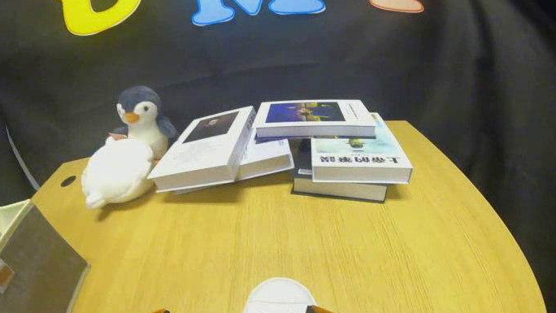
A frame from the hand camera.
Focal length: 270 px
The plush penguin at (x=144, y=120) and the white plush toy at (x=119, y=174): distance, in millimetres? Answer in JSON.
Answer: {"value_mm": 162}
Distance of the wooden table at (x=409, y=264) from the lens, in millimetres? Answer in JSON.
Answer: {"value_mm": 305}
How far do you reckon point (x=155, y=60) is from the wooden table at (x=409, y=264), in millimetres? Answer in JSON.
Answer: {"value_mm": 818}
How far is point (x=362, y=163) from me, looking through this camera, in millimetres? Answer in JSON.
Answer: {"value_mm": 415}
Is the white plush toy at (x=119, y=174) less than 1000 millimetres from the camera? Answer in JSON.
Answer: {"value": true}
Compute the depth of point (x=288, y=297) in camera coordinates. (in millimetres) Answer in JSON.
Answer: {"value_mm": 236}
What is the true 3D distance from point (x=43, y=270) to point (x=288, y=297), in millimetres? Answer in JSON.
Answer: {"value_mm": 340}
